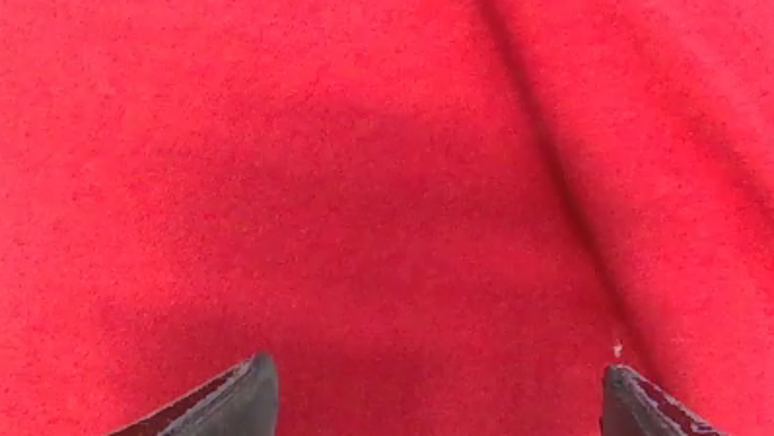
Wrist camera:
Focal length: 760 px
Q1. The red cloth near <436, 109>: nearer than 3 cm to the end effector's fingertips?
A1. no

